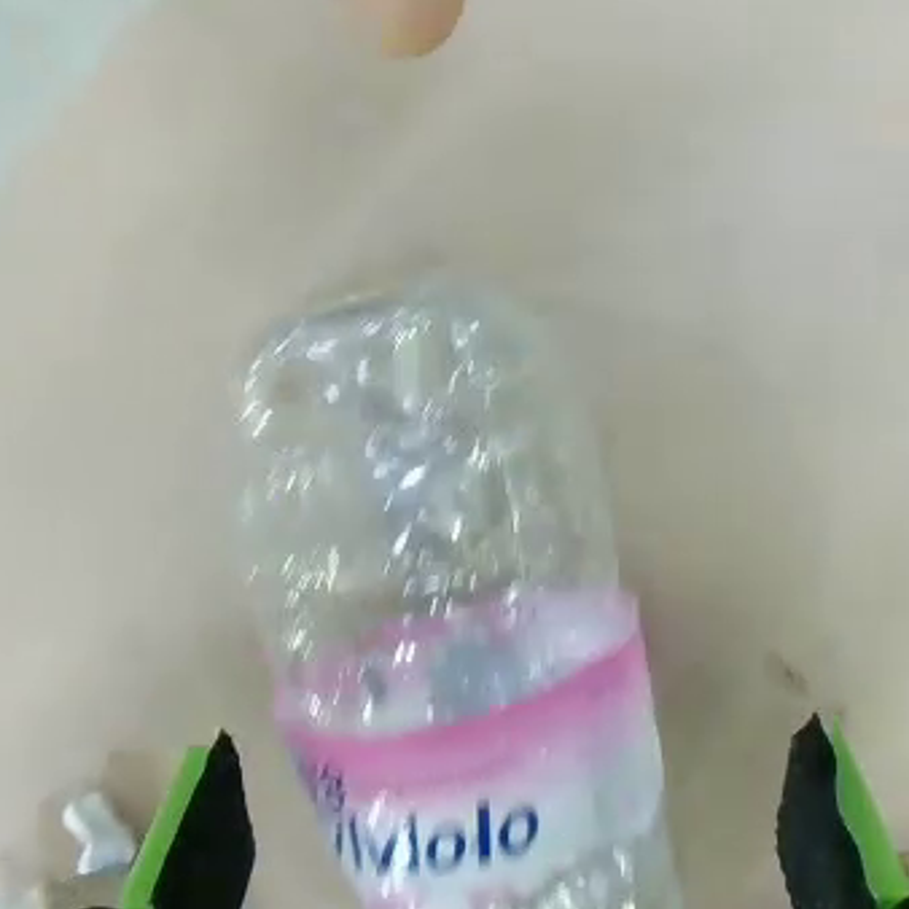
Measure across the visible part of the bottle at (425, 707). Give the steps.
Actual span ≈ 5.6 cm
Edge pixels: (285, 740), (647, 655)
Apparent span = sqrt((647 - 285)^2 + (740 - 655)^2) = 372 px
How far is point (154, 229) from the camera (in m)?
0.169
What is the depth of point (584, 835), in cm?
13.7
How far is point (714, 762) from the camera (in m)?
0.179
